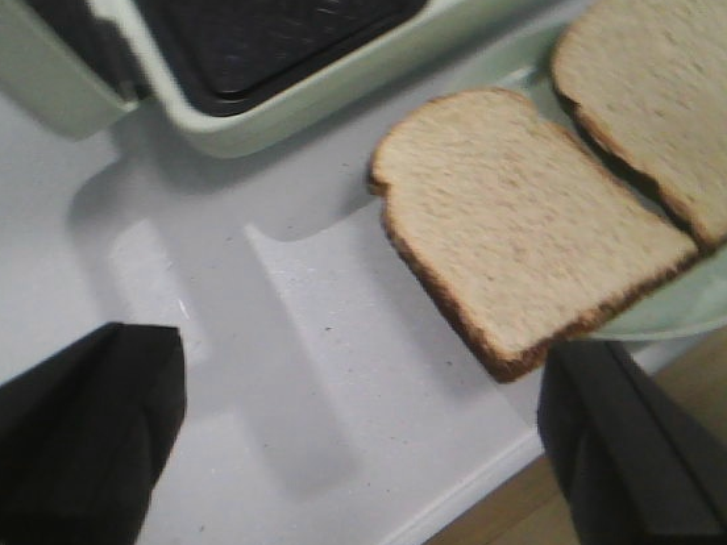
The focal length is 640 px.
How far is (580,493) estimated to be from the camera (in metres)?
0.092

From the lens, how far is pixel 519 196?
294 mm

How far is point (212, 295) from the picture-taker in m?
0.331

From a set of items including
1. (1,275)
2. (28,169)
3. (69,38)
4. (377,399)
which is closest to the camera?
(69,38)

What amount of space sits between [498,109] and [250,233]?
0.143 m

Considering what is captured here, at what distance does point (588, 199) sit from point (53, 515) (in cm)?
26.3

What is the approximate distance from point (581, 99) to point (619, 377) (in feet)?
0.826

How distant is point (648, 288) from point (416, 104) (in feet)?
0.529

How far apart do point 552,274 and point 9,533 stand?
23.3 centimetres

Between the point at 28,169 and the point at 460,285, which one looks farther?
the point at 28,169

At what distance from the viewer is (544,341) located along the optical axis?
255mm

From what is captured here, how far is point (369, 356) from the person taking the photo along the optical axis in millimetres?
303

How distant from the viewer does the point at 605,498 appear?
82 millimetres

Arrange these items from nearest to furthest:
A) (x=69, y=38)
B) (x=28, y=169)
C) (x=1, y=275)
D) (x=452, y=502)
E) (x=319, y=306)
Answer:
(x=69, y=38) < (x=452, y=502) < (x=319, y=306) < (x=1, y=275) < (x=28, y=169)

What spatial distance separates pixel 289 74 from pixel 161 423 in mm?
244

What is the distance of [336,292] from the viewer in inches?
12.58

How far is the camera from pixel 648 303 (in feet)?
0.929

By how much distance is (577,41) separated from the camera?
0.326 m

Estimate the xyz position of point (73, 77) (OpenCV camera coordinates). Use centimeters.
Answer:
(-11.0, -7.4, 24.4)

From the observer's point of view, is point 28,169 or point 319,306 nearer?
point 319,306

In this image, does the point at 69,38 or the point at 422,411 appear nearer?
the point at 69,38

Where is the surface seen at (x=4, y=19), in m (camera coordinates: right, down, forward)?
(-0.119, -0.084, 0.213)

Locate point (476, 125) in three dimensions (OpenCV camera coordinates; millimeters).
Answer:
(56, -73, 315)
